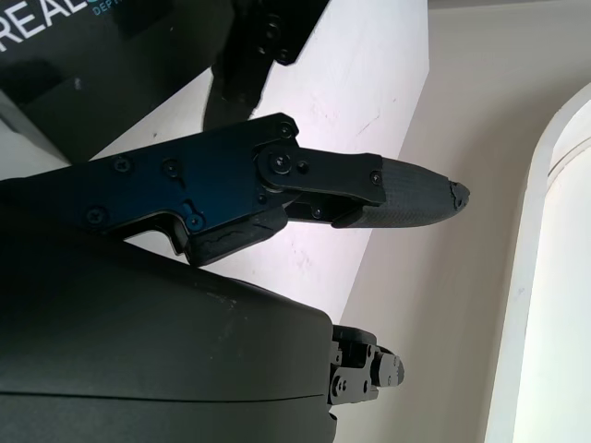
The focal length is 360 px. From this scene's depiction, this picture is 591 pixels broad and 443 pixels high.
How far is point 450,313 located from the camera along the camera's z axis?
2.474ft

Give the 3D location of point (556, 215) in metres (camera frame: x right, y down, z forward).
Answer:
(0.543, -0.015, 0.773)

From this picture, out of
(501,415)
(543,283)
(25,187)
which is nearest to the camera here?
(25,187)

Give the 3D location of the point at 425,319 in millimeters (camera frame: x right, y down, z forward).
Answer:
(257, 206, 766)

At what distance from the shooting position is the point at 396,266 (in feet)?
2.649

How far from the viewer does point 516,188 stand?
2.510 feet

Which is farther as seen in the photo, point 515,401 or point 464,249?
point 464,249

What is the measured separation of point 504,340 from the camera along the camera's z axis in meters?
0.638

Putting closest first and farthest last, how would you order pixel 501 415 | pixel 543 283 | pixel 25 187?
pixel 25 187 < pixel 501 415 < pixel 543 283

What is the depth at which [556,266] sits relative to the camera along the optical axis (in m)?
0.754

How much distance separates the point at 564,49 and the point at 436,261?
55.0cm

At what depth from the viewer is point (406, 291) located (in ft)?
2.591

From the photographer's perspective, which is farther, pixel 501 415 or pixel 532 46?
pixel 532 46

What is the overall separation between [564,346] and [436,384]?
0.264 m

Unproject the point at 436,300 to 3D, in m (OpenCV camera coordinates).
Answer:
(0.281, 0.166, 0.768)

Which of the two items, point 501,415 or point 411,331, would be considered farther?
point 411,331

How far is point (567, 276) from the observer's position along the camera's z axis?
743 mm

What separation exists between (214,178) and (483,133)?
2.847ft

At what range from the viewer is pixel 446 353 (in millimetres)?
739

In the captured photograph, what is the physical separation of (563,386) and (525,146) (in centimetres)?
48.9

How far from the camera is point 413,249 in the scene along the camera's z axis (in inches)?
31.68

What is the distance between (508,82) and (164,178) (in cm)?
94.4

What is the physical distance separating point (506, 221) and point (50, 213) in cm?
83.8
